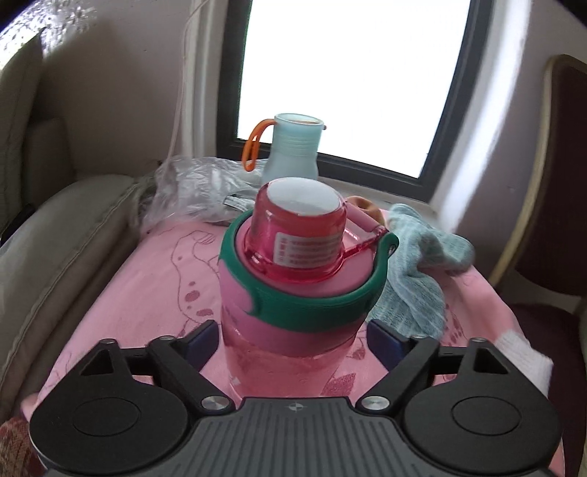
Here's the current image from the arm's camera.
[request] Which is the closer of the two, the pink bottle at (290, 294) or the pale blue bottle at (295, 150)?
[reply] pink bottle
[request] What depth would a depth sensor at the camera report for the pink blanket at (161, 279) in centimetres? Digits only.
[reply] 28.4
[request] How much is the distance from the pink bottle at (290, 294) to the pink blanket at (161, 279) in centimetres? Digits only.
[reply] 25.2
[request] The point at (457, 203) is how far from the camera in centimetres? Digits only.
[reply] 45.3
